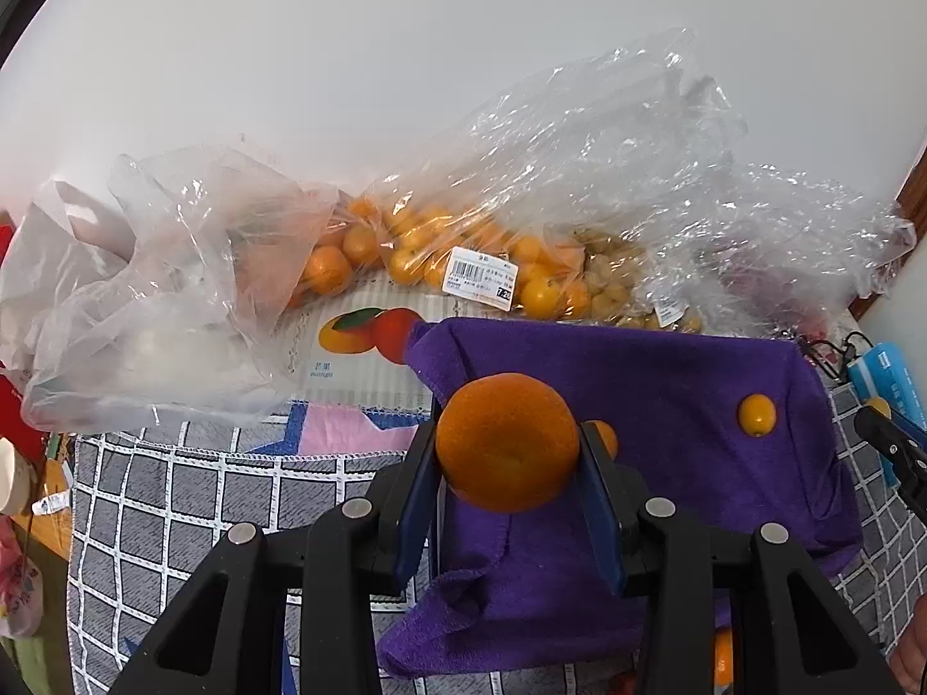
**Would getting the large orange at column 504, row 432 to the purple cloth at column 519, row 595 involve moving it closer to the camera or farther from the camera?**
farther

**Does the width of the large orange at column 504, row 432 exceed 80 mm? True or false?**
false

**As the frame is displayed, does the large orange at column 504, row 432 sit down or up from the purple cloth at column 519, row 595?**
up

